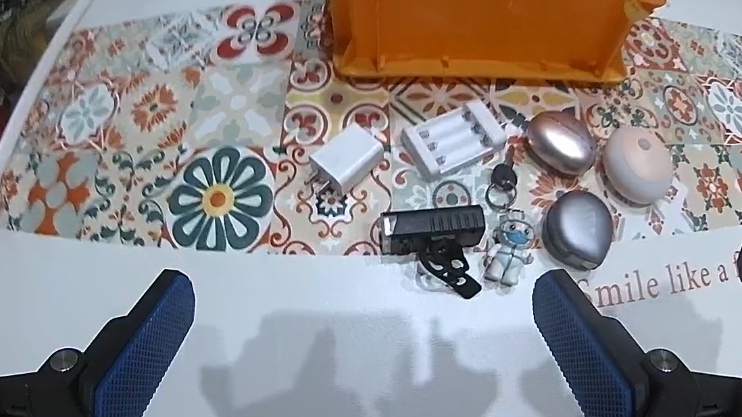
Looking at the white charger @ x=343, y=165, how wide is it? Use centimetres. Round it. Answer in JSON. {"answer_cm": 5}
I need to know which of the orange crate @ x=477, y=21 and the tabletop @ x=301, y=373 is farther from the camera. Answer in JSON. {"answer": "orange crate"}
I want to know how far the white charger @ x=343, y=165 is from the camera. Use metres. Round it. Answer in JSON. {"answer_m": 0.31}
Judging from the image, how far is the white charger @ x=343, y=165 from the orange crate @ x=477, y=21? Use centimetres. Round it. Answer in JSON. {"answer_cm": 16}
